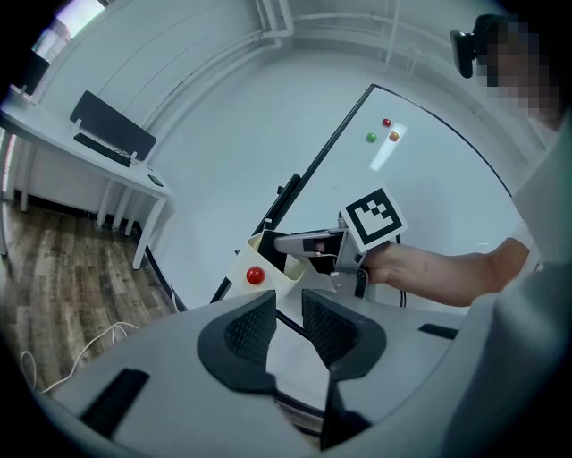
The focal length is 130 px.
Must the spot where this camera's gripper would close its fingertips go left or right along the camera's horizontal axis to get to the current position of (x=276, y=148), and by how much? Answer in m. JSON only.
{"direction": "left", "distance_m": 0.043}

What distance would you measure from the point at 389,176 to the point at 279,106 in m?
0.465

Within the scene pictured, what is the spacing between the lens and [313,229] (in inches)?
12.47

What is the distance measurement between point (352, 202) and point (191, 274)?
1.888 ft

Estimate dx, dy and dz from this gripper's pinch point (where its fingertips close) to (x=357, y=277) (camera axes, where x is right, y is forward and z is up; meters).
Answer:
(0.090, 0.060, -0.019)

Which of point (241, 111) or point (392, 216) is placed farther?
point (241, 111)

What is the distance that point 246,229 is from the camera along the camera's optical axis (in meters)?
0.357

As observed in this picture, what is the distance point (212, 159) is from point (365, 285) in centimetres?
59.3

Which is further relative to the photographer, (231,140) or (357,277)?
(231,140)

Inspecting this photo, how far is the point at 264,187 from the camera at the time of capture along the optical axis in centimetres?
36.6

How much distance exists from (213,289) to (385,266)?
1.448 feet

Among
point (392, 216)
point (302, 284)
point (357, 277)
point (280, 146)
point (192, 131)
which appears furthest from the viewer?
point (192, 131)

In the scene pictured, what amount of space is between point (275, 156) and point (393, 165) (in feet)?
1.107

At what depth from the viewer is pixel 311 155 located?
1.145 feet

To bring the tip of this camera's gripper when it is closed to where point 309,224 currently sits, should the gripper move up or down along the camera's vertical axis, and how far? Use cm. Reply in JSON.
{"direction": "up", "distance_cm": 5.6}

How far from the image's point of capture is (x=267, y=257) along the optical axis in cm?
23.7

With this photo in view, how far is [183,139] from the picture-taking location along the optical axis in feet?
3.435

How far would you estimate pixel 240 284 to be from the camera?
22.7 centimetres

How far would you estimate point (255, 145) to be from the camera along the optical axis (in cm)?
40.2

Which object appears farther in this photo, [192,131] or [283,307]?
[192,131]

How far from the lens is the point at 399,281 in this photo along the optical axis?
0.146 metres

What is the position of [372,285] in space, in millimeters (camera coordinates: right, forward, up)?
(124, 170, -88)

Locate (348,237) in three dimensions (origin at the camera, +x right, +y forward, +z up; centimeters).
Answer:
(7.3, 15.6, -1.4)

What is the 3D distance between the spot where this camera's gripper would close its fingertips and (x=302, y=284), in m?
0.210

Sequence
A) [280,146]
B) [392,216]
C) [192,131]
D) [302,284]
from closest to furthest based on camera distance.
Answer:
[392,216] < [302,284] < [280,146] < [192,131]

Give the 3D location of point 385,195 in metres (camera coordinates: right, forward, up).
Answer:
(0.116, 0.138, 0.036)

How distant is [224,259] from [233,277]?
0.152 m
